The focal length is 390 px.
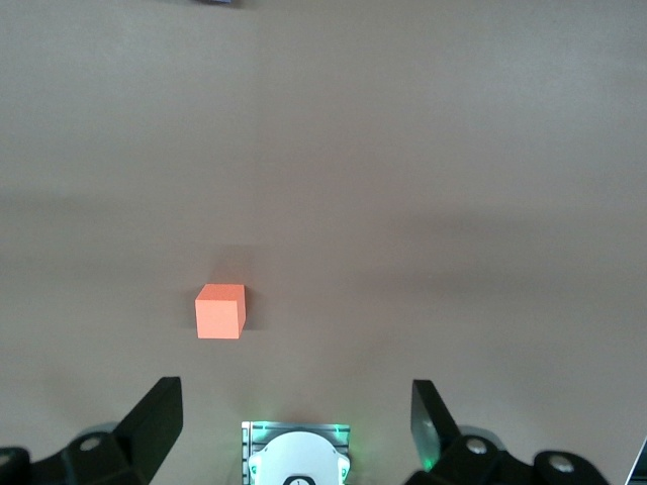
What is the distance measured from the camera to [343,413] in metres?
0.704

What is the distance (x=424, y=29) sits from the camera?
1.664 feet

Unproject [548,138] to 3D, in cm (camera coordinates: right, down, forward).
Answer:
(31.9, -15.1, 55.7)

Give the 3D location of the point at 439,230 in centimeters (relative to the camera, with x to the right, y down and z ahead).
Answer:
(17.2, -2.0, 59.7)

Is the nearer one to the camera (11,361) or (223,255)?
(223,255)

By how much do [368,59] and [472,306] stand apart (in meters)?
0.413

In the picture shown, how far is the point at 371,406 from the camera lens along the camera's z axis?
0.701 meters

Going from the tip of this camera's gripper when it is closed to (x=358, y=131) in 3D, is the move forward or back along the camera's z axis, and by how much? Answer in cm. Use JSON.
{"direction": "forward", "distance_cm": 38.3}

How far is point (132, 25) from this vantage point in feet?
1.626

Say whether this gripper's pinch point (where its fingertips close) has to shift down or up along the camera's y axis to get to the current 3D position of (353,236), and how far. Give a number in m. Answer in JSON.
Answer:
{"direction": "up", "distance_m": 0.071}

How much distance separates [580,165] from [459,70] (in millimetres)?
233

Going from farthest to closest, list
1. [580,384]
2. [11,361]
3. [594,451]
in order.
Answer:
1. [594,451]
2. [580,384]
3. [11,361]

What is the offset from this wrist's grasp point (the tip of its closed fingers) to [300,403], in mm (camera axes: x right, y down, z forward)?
(-34, 224, 530)

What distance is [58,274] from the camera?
60.2 cm

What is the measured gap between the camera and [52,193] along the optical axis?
561 mm

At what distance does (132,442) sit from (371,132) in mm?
499

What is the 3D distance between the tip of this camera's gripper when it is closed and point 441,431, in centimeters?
6.7

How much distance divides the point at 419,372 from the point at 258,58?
0.557m

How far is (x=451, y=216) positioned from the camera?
0.590 meters

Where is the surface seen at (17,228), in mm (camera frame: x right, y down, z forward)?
(-459, -23, 576)

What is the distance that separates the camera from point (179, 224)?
1.910 ft

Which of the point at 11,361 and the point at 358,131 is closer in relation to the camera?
the point at 358,131

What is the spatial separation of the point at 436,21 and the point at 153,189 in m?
0.450

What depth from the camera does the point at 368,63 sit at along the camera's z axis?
0.519 meters

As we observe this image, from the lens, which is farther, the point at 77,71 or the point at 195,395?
the point at 195,395

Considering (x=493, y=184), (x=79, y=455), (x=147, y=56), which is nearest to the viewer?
(x=79, y=455)

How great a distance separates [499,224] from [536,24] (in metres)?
0.274
